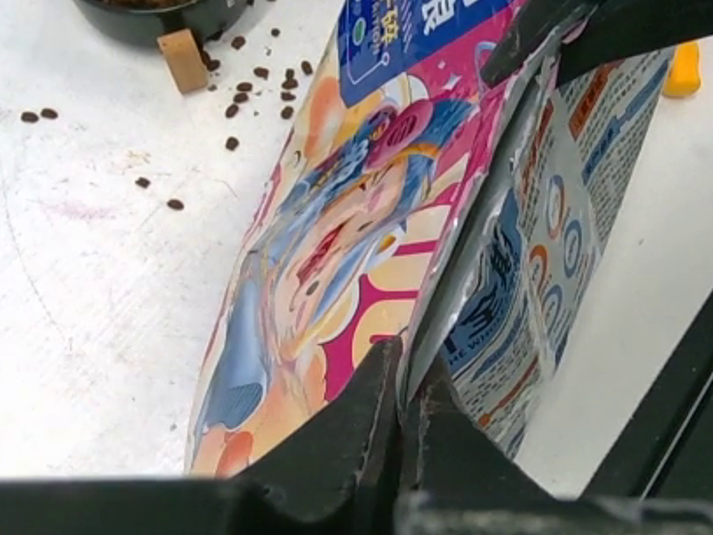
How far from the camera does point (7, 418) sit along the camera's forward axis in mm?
412

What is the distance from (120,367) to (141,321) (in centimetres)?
2.9

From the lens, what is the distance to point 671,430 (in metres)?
0.409

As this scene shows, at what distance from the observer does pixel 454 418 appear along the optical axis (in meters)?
0.099

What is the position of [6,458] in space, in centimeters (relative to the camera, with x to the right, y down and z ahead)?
(-19.6, 10.8, 40.5)

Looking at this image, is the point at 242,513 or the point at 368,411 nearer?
the point at 242,513

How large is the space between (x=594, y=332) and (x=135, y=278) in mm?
288

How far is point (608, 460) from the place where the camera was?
404 mm

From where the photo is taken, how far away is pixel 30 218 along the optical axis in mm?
450

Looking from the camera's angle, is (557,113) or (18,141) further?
(18,141)

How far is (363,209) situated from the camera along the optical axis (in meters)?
0.226

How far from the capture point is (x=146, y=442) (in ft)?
1.335

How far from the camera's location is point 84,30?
492 mm

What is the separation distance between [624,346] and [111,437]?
1.031 feet

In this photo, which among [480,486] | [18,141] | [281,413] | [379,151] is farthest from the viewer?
[18,141]

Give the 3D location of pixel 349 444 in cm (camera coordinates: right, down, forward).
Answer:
(-0.1, 2.3, 9.0)

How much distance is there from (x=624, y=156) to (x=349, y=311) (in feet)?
0.611

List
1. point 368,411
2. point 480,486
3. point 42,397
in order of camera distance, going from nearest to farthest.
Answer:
point 480,486
point 368,411
point 42,397

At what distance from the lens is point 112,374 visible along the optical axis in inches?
16.51

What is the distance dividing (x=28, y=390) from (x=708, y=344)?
41.8 cm

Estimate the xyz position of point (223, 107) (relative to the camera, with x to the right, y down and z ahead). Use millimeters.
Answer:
(-87, -106, 473)

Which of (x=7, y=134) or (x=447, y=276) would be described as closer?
(x=447, y=276)

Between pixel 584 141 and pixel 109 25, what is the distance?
0.332 m
